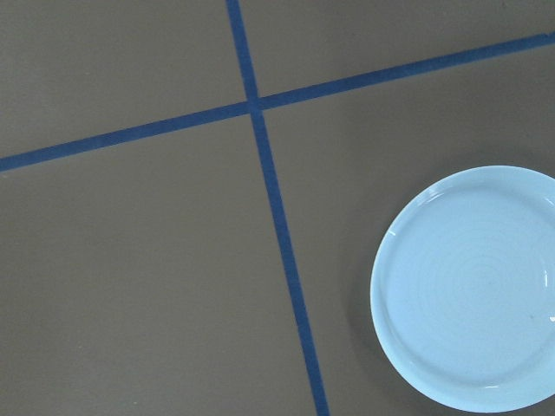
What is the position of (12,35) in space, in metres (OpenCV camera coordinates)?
(-0.206, -0.141, 0.317)

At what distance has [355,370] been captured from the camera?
32.6 cm

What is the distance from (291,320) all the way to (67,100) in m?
0.25

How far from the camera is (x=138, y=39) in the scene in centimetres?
31.8

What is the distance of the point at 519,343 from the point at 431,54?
0.24 metres

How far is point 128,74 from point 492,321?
1.136 ft

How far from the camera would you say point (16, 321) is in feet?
1.06

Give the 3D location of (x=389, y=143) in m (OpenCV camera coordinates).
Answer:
(0.089, -0.057, 0.322)

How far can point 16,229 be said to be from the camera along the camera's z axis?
0.32 meters

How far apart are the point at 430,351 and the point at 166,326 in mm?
210

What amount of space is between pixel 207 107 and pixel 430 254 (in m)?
0.21

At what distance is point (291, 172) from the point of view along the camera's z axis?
32.1 centimetres

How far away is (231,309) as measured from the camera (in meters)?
0.32

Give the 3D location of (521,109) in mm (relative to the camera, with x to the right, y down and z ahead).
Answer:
(193, -84, 321)

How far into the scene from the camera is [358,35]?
0.32m

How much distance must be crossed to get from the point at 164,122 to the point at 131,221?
0.08 meters

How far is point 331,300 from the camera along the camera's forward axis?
32.4 centimetres

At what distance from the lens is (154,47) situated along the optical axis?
0.32 m
